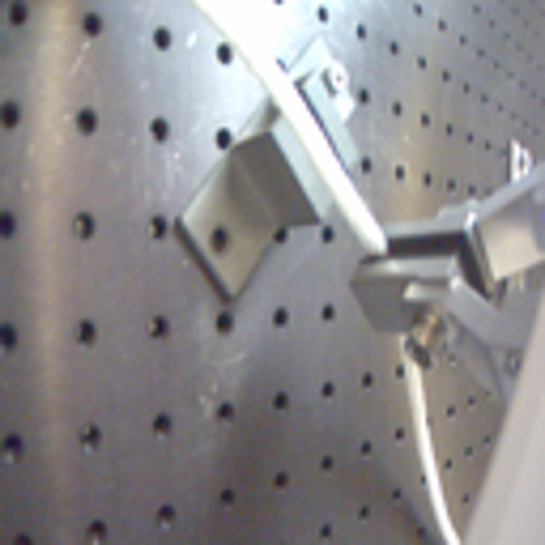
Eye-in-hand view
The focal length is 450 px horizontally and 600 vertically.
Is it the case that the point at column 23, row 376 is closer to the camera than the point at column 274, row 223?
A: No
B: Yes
B
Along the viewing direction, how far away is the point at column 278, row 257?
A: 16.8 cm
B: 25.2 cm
A
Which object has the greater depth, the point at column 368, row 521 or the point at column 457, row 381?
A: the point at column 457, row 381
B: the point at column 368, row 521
A
